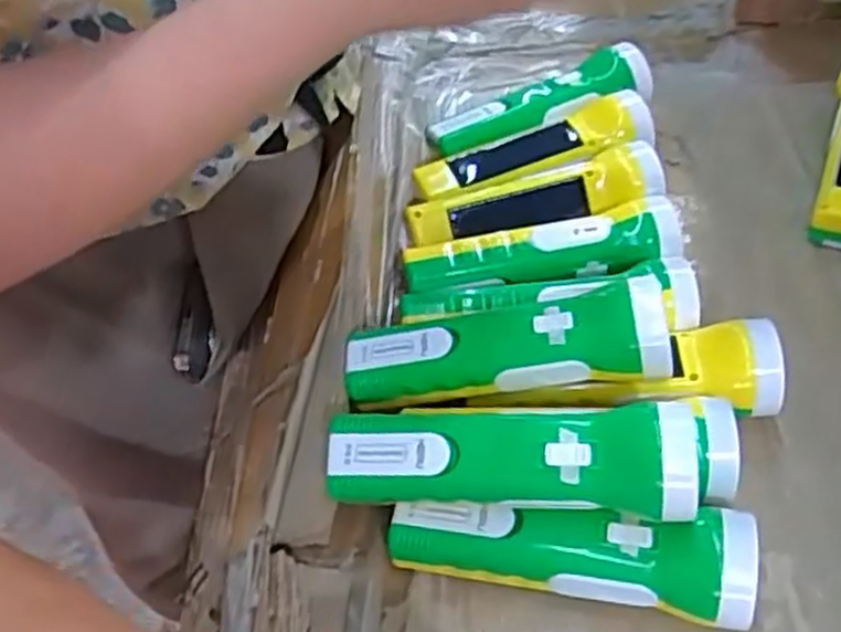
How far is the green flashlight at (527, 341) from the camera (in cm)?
44.3
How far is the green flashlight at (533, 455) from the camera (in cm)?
39.6
